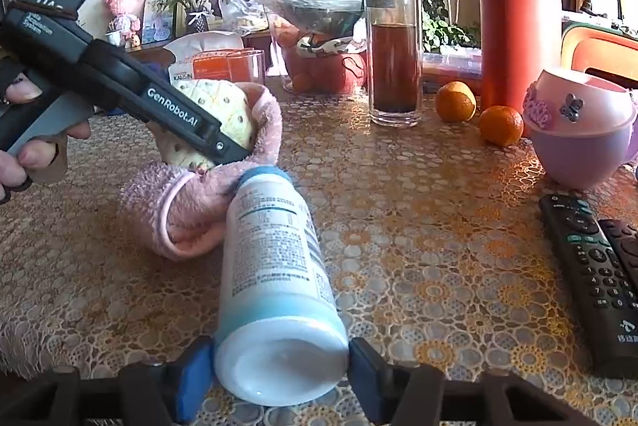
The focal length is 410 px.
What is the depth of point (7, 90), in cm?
15.9
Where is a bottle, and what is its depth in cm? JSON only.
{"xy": [280, 337], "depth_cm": 12.6}
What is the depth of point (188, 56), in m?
0.598
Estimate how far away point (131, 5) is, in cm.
188.4
